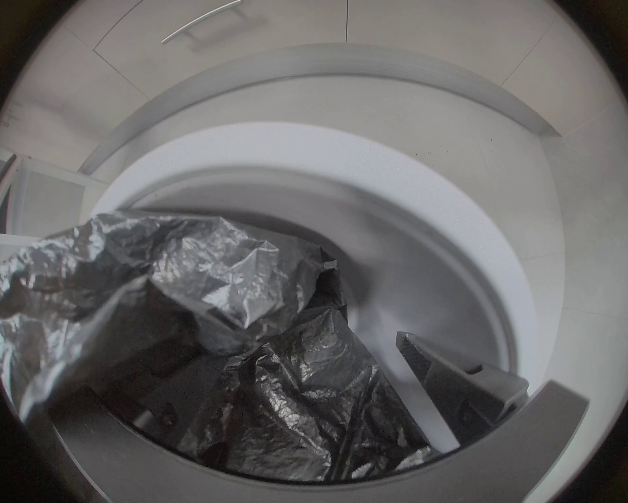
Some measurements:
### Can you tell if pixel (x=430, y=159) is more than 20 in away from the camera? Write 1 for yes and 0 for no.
0

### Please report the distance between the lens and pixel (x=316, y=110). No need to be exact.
Roughly 27 cm.

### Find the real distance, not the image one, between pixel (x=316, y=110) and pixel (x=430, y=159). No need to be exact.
My estimate is 23 cm.

